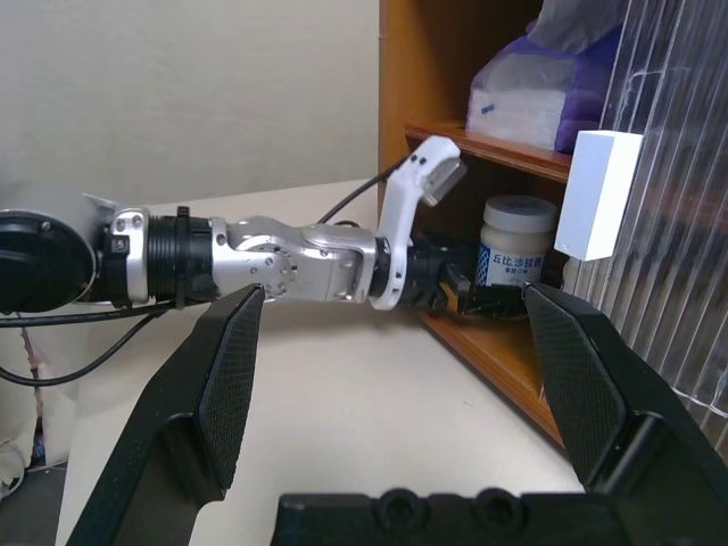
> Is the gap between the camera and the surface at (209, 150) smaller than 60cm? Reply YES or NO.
NO
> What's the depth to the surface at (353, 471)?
About 24.4cm
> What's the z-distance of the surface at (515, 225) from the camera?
About 29.6cm
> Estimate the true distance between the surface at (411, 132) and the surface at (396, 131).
About 1.2cm
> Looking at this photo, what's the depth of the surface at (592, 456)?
About 7.6cm
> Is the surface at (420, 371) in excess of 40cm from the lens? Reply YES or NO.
NO
